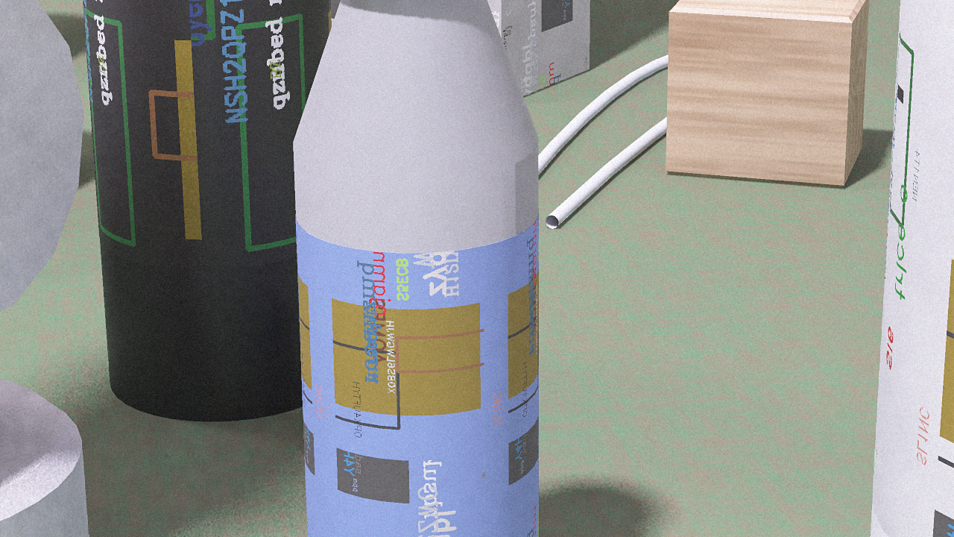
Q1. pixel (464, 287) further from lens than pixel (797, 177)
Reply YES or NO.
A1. NO

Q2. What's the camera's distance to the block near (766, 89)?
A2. around 723 mm

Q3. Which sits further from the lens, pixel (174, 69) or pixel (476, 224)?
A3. pixel (174, 69)

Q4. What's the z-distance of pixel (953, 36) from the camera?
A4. around 367 mm

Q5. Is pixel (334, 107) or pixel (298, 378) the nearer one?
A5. pixel (334, 107)

